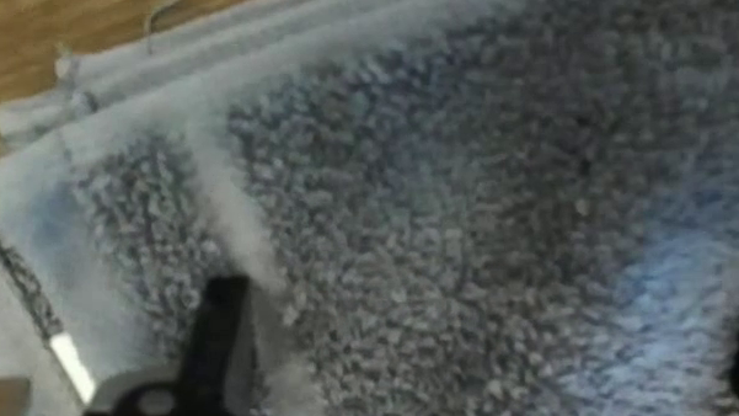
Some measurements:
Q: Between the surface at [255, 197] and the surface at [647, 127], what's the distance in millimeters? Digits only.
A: 67
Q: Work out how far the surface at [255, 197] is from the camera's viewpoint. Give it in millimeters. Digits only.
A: 155
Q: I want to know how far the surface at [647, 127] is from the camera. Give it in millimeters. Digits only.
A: 150
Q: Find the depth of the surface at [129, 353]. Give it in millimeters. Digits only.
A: 165
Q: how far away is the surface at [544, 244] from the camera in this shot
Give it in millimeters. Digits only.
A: 157
